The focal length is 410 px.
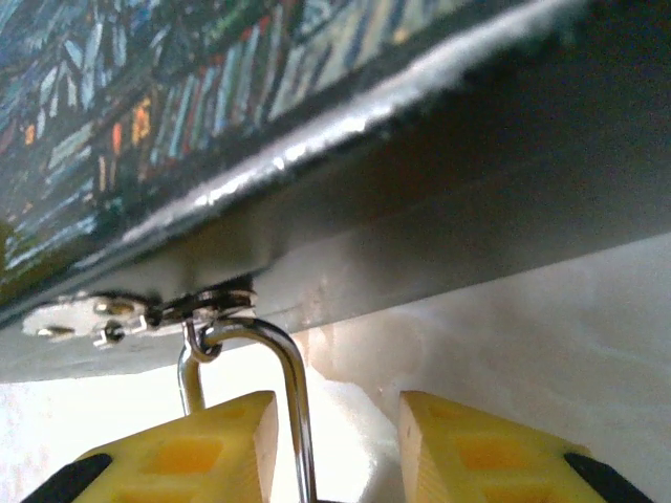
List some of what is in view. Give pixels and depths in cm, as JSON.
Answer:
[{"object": "clasp", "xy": [200, 305], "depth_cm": 6.8}, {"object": "padlock", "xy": [297, 405], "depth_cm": 9.1}]

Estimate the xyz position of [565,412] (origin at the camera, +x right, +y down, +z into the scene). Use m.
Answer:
(0.051, 0.035, 0.091)

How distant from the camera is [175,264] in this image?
0.159 feet

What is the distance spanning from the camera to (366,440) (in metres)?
0.12

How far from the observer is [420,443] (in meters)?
0.07

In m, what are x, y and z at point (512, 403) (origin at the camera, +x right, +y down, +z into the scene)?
(0.042, 0.035, 0.097)

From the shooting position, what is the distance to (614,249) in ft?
0.30

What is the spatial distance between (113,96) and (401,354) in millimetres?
92

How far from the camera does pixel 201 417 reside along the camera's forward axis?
76 mm

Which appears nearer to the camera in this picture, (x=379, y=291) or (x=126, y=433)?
(x=379, y=291)

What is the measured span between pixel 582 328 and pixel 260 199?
0.281ft

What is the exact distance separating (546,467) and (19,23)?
11.5 cm

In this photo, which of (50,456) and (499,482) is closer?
(499,482)

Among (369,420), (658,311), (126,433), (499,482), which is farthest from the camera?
(126,433)

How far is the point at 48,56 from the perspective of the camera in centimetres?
6.3

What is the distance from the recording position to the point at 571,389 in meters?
0.09

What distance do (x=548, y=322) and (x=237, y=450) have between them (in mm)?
74

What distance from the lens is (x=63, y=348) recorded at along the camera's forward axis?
88 millimetres
